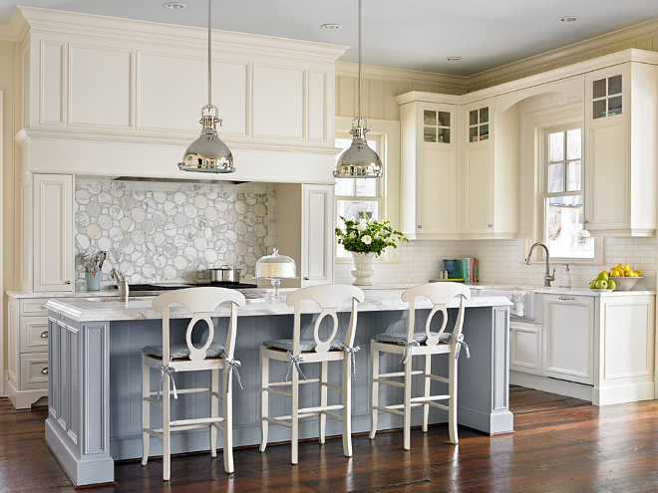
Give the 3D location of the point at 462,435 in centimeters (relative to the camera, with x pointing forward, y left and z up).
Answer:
(473, -87, -124)

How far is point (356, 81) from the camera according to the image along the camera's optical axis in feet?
24.3

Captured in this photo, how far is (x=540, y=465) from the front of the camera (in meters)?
4.07

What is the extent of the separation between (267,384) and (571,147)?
416 cm

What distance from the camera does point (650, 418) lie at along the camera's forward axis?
5266 millimetres

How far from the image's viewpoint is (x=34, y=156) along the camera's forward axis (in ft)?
18.3

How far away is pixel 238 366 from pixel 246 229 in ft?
10.0

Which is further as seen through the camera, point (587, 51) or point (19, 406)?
point (587, 51)

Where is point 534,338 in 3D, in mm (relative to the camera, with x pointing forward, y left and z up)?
(6289, -1791, -798)

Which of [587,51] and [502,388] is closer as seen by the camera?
[502,388]

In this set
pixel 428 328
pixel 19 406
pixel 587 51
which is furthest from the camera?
pixel 587 51

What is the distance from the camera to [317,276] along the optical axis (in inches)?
260

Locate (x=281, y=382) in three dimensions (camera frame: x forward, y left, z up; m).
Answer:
(4.31, 0.28, -0.81)

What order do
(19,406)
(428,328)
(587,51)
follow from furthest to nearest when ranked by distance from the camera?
(587,51), (19,406), (428,328)

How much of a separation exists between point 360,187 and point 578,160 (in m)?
2.17

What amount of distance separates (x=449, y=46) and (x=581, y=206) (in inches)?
77.2

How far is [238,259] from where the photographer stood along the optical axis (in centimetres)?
693

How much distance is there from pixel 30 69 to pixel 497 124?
431 cm

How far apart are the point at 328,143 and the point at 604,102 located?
2388mm

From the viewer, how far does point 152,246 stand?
6.57 metres

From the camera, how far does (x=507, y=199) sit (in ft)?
23.9

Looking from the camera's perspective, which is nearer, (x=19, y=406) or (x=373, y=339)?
(x=373, y=339)

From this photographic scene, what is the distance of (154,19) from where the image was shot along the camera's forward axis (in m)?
5.97
